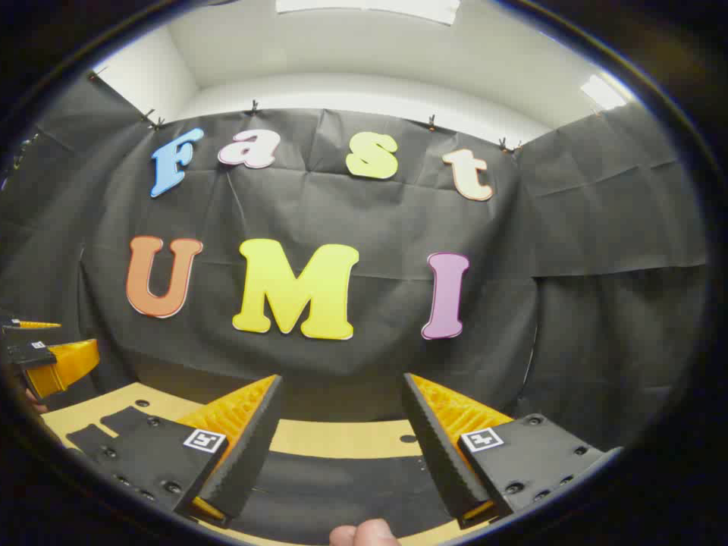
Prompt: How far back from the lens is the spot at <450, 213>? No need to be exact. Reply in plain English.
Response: It's roughly 91 centimetres from the lens.

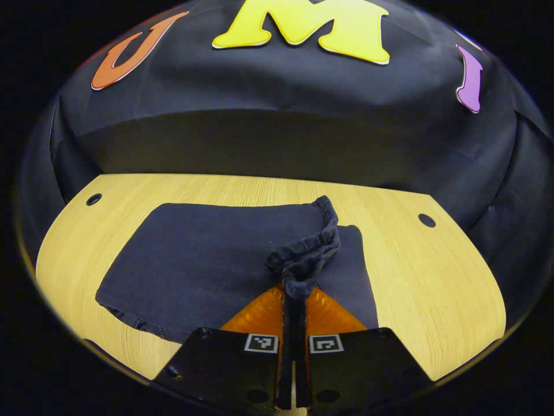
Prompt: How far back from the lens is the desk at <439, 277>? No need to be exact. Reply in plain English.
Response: It's roughly 20 centimetres from the lens.

